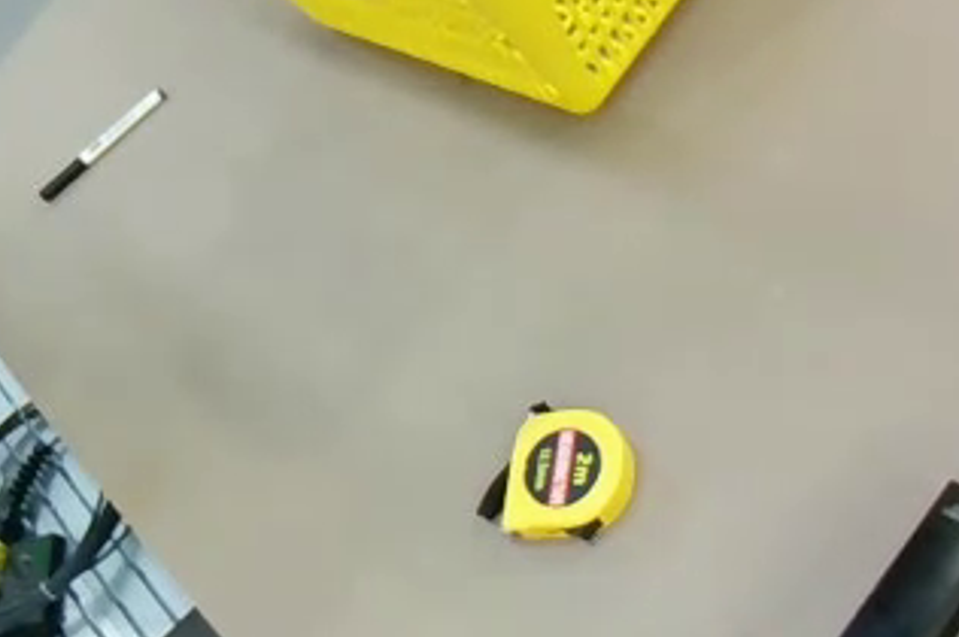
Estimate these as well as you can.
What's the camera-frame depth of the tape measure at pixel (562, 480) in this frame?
0.499 meters.

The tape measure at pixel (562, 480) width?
0.060 meters.

